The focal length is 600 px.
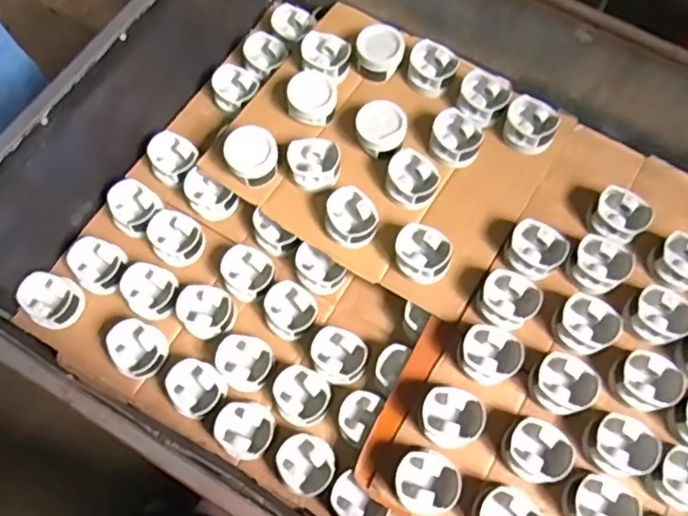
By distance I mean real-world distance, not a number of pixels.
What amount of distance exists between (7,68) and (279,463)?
2.396 ft

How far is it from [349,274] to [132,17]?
0.460 meters

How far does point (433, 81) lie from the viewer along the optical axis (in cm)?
94.1

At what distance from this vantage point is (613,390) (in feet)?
2.582

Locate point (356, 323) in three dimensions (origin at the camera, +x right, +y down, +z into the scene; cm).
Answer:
(1.9, 9.7, 89.1)

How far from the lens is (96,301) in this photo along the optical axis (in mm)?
878

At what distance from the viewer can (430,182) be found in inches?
34.39

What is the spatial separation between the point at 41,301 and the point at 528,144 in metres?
0.743

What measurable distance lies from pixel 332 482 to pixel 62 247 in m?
0.531

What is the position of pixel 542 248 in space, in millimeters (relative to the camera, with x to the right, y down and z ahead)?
(275, -13, 835)

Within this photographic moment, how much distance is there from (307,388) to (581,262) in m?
0.409

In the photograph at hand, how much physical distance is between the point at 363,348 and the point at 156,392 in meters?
0.299

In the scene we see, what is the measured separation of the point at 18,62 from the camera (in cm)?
94.6

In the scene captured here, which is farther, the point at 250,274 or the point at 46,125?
the point at 250,274

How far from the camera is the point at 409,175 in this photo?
0.879 m

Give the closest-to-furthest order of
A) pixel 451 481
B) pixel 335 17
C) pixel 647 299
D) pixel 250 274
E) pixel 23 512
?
pixel 451 481
pixel 647 299
pixel 250 274
pixel 335 17
pixel 23 512

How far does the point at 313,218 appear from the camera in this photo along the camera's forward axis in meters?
0.887

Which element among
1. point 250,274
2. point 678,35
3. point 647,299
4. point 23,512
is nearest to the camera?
point 647,299

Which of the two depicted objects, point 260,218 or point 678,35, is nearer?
point 260,218

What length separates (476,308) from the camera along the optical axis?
2.703 ft

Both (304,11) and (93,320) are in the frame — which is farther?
(304,11)

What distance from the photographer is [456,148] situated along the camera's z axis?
89.4 cm

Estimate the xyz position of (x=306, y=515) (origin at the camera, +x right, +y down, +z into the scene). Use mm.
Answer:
(-53, 366, 855)
